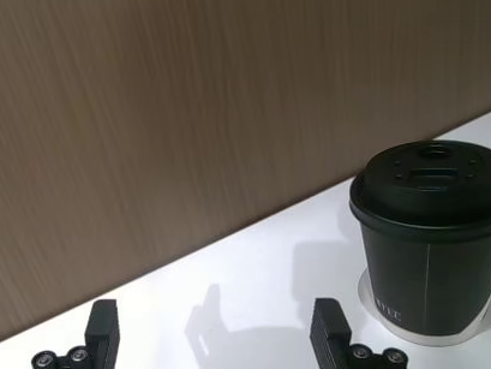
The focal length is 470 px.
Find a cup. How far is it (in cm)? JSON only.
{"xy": [435, 240], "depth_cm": 23.1}
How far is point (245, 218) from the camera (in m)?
0.445
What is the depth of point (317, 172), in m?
0.465
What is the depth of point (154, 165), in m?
0.381
